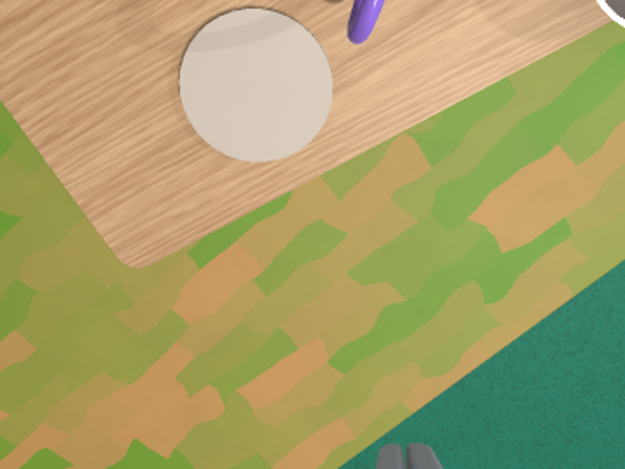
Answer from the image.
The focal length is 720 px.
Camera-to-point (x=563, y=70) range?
0.416 metres.
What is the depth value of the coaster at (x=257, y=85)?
0.417 metres.
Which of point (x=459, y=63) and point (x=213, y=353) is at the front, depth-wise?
Point (x=459, y=63).
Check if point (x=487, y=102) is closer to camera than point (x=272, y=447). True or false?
True.
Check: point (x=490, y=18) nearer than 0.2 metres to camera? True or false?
False.
